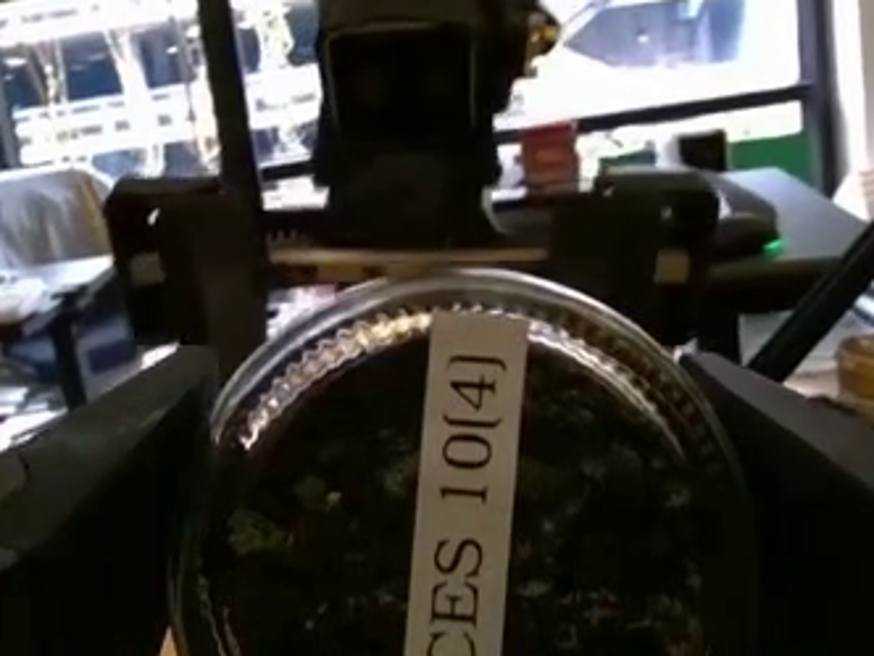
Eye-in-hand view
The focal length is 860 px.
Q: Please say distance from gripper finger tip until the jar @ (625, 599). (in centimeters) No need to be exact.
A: 4 cm
